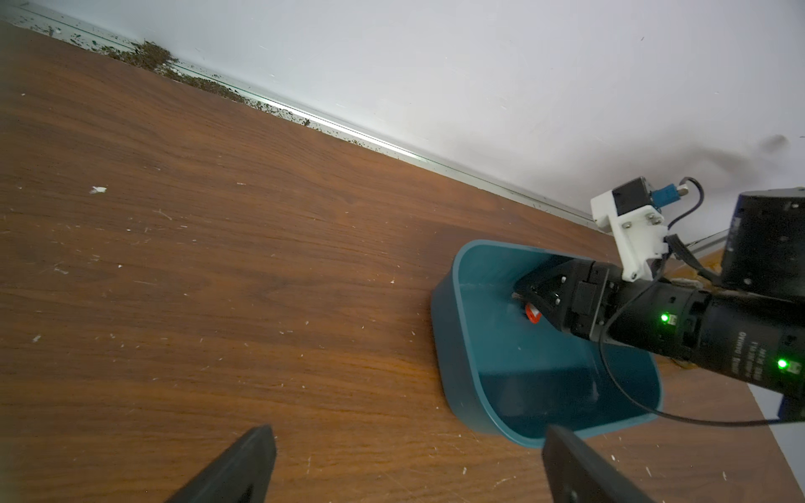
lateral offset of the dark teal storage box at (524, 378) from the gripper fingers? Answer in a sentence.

The lateral shift required before the jaws line up with the dark teal storage box at (524, 378) is 130 millimeters to the right.

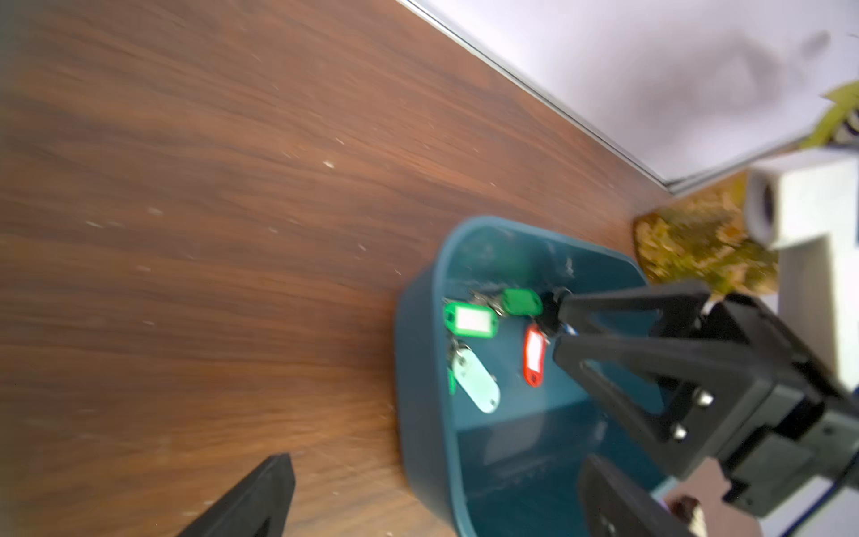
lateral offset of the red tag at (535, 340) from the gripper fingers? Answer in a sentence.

The lateral shift required before the jaws line up with the red tag at (535, 340) is 89 millimeters to the right.

